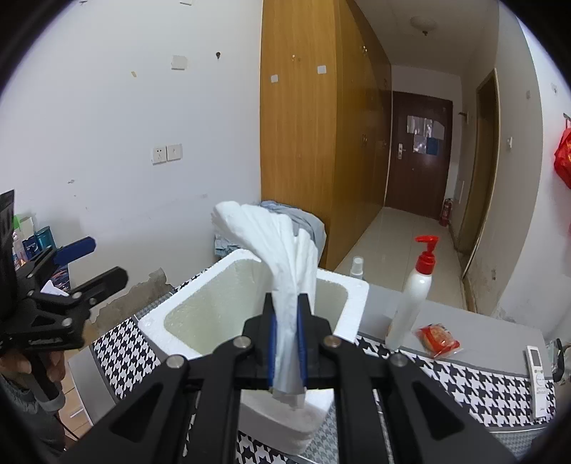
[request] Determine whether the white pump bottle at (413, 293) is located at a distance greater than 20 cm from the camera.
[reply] Yes
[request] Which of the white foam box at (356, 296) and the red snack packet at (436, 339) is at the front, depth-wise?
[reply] The white foam box
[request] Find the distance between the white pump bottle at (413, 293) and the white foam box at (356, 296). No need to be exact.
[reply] 12 cm
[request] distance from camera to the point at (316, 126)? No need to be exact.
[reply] 123 cm
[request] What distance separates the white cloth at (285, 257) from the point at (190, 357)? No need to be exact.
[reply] 11 cm
